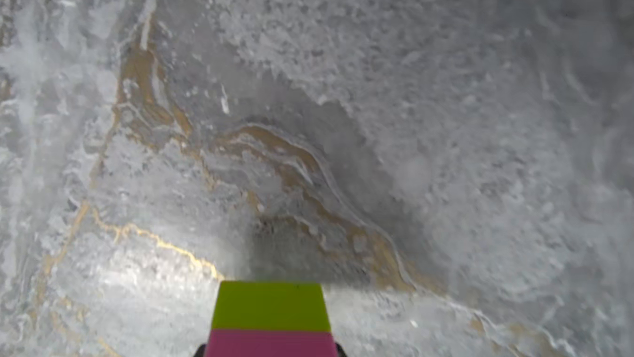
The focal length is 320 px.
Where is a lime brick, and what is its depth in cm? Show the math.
Position in the image: (259, 307)
Edge pixels: (216, 304), (325, 307)
Size in pixels = √((325 - 216)² + (307 - 304)²) = 109 px
True size ≈ 3.1 cm
Distance from the camera = focal length · true size / size in pixels = 320 · 3.1 / 109 = 9.1 cm
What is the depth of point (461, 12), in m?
0.093
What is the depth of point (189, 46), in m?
0.098
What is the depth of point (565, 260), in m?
0.111
